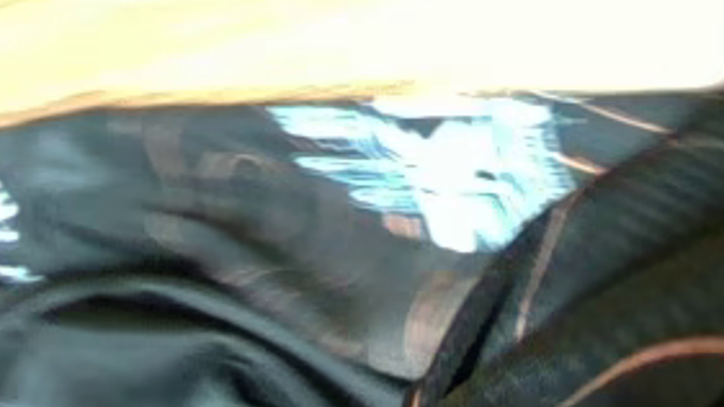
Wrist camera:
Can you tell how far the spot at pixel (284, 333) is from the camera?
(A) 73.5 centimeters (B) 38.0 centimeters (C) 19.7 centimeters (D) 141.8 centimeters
(C)
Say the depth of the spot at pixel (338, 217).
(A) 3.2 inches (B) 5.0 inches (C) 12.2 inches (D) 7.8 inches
(D)
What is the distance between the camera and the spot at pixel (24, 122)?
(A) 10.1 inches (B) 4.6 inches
(A)
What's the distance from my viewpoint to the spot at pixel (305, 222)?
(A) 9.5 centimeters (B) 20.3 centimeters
(B)
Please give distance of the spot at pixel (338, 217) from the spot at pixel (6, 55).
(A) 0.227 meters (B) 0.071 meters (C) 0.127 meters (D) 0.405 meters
(C)
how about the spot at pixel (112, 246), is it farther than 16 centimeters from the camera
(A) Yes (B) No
(A)
